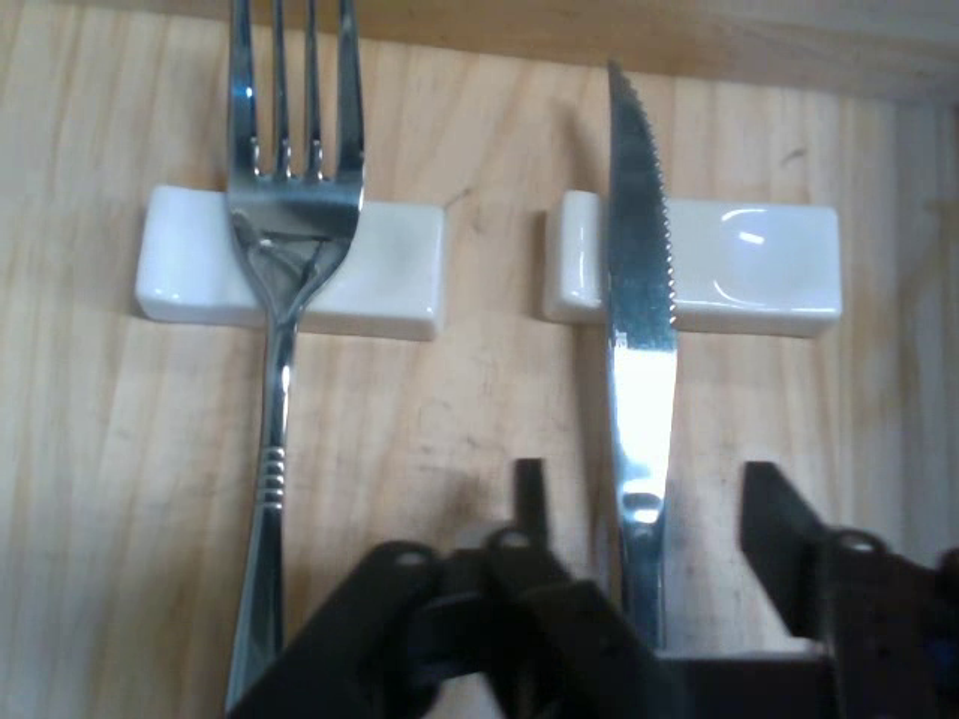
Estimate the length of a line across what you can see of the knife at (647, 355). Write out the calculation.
Real size ≈ 1.7 cm
Endpoints: (607, 356), (676, 355)
Size in pixels = sqrt((676 - 607)^2 + (356 - 355)^2) = 69 px
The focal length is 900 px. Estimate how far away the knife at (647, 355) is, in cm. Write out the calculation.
Depth = focal length * real size / size in pixels = 900 * 1.7 / 69 = 22.2 cm
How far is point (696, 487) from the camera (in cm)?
23.2
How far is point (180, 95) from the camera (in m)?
0.25
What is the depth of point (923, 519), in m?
0.23
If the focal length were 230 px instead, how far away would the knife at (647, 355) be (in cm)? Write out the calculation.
Depth = focal length * real size / size in pixels = 230 * 1.7 / 69 = 5.7 cm
